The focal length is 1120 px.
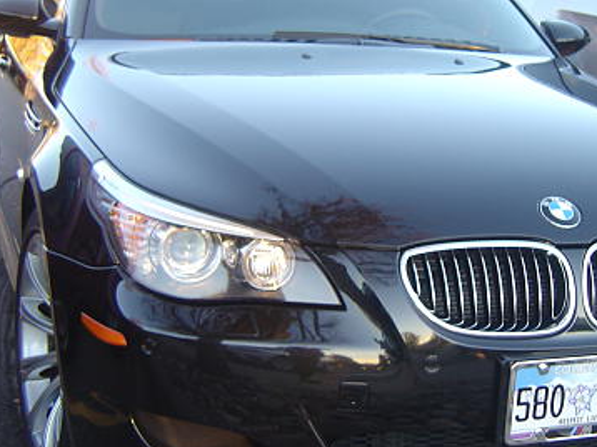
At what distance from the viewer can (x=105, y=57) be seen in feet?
11.1

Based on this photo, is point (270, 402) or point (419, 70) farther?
point (419, 70)

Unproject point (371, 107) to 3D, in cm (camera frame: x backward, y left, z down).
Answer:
(-297, -19, -31)

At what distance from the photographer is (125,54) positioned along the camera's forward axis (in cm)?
342

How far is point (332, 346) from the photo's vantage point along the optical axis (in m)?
2.31

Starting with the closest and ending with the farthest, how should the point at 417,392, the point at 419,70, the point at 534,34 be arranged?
the point at 417,392
the point at 419,70
the point at 534,34

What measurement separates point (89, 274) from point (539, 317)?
99 cm

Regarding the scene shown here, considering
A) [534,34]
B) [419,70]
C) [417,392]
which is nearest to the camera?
[417,392]

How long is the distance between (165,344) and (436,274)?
587 millimetres

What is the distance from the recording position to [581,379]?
7.79 ft

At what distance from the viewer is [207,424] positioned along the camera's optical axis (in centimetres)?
238

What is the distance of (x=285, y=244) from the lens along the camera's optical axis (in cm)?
239

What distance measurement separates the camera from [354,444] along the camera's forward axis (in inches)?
94.3

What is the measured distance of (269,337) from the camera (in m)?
2.33

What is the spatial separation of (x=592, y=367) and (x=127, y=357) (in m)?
1.00

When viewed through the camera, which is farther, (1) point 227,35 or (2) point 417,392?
(1) point 227,35

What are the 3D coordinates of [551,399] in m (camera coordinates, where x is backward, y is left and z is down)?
(-2.37, -0.54, 0.38)

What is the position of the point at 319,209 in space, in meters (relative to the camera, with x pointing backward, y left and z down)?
(-2.45, -0.05, -0.03)

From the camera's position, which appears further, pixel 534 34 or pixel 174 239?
pixel 534 34

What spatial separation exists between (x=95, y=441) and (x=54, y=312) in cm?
32

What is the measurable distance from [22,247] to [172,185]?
892 millimetres

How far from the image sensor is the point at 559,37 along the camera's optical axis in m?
4.12

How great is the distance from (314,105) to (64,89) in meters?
0.78
